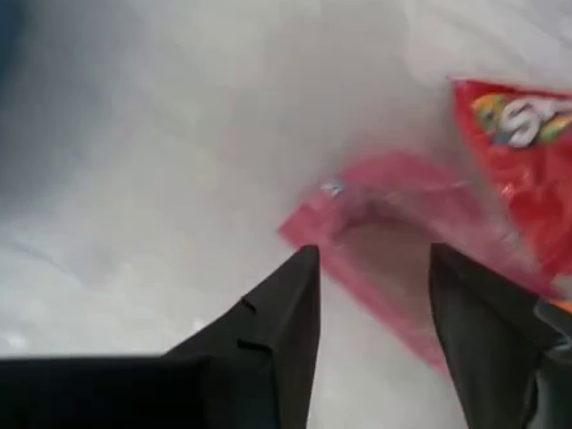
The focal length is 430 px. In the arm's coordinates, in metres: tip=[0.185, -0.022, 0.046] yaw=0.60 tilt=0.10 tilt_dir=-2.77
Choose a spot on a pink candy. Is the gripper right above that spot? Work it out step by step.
Pink candy: at (381, 235)
Going straight down, the gripper lands at: (382, 197)
Offset right in the picture ≈ 0.000 m
Offset up in the picture ≈ -0.016 m
Picture right, in the arm's axes = (cos(yaw), sin(yaw)) = (cos(0.60), sin(0.60)) = (0.825, 0.565)
Picture up, in the arm's axes = (-sin(yaw), cos(yaw)) = (-0.565, 0.825)
Move = offset right * picture right + offset up * picture up = 0.000 * (0.825, 0.565) + (-0.016) * (-0.565, 0.825) = (0.009, -0.013) m
Target = tip + move = (0.185, -0.022) + (0.009, -0.013) = (0.194, -0.035) m
Distance to move = sqrt(0.009^2 + (-0.013)^2) = 0.016 m
Lined up (within 0.02 m)? 0.016 < 0.02, so yes
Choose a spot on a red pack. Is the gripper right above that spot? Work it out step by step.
Red pack: at (570, 155)
Going straight down, the gripper lands at: (382, 197)
Offset right in the picture ≈ 0.057 m
Offset up in the picture ≈ 0.022 m
Picture right, in the arm's axes = (cos(yaw), sin(yaw)) = (cos(0.60), sin(0.60)) = (0.825, 0.565)
Picture up, in the arm's axes = (-sin(yaw), cos(yaw)) = (-0.565, 0.825)
Move = offset right * picture right + offset up * picture up = 0.057 * (0.825, 0.565) + 0.022 * (-0.565, 0.825) = (0.035, 0.050) m
Target = tip + move = (0.185, -0.022) + (0.035, 0.050) = (0.220, 0.028) m
Distance to move = sqrt(0.035^2 + 0.050^2) = 0.061 m
Lined up (within 0.02 m)? 0.061 >= 0.02, so no
